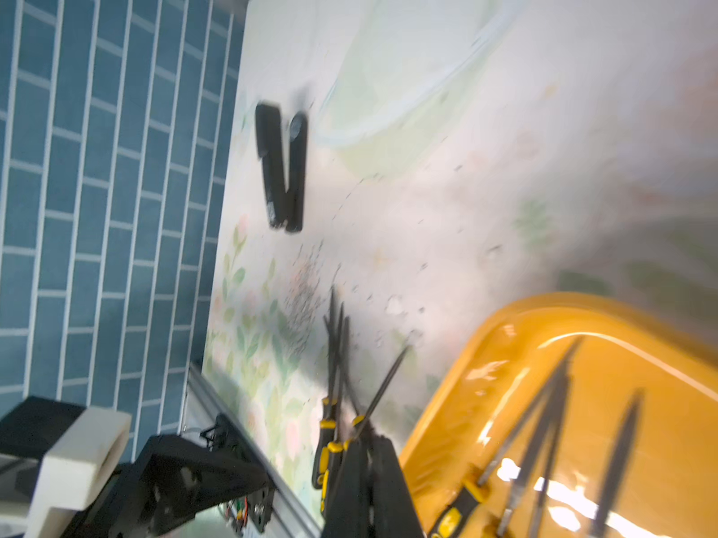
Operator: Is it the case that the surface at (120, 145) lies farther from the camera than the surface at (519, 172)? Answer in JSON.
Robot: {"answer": true}
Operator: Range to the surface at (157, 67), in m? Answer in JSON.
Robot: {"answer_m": 0.570}
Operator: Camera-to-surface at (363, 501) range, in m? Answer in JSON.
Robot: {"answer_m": 0.068}
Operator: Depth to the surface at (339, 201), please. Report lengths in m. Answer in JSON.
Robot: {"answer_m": 0.351}
